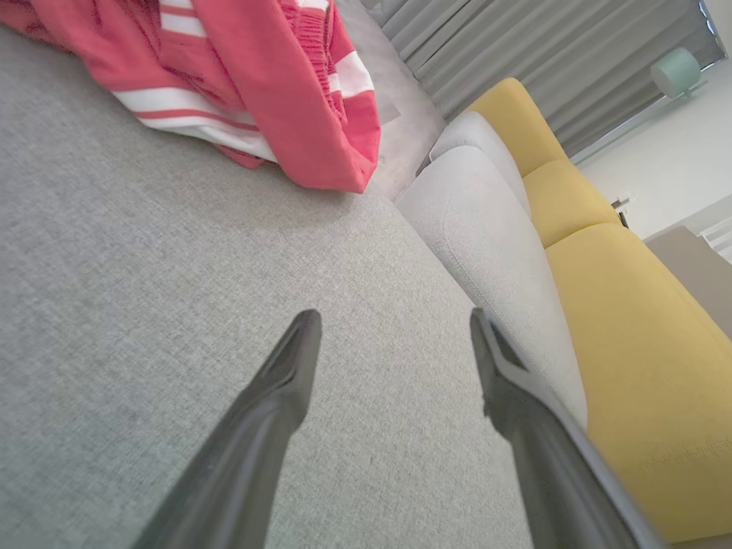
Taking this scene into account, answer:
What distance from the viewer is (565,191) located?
6.403ft

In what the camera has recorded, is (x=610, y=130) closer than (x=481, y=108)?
No

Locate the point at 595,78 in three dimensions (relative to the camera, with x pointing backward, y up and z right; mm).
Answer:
(-3011, 1655, 1929)

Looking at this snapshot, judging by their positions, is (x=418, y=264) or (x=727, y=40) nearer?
(x=418, y=264)

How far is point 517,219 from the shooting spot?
3.749ft

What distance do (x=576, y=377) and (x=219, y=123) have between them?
0.870 m

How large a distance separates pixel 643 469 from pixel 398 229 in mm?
741

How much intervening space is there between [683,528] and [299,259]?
1023 millimetres

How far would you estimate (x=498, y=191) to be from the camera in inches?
45.38

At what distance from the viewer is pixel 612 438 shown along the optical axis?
0.735 metres

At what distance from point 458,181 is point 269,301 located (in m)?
0.819

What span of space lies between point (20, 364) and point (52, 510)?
0.045 m

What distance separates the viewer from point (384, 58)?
108.18 inches

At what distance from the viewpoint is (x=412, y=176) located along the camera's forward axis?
184.2 centimetres

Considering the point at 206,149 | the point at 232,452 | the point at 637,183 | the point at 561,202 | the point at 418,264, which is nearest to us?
the point at 232,452

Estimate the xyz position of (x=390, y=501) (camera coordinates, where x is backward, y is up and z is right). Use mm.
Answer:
(-186, -118, 13)

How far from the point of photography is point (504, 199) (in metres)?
1.163

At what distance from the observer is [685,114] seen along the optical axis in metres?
2.407

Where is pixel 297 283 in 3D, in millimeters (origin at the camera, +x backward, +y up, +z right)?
(-219, -5, -39)

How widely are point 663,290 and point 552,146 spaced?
1.908 metres

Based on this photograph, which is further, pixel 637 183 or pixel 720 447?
pixel 637 183

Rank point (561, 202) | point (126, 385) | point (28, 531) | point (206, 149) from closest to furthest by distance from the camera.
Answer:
1. point (28, 531)
2. point (126, 385)
3. point (206, 149)
4. point (561, 202)

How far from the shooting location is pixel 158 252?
0.555 ft
